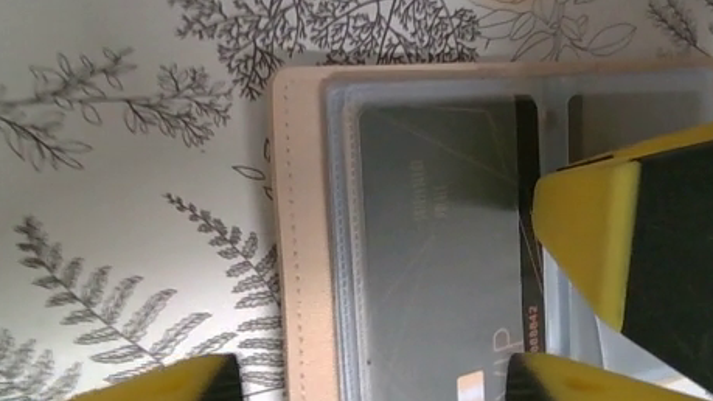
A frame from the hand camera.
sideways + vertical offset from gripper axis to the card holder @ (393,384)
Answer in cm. right by 0.6; down by 4.2
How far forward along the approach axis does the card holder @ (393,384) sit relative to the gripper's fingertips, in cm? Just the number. 4.0
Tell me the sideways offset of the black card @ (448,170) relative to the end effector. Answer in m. right by 0.019
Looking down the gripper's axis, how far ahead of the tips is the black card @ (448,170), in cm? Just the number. 6.6
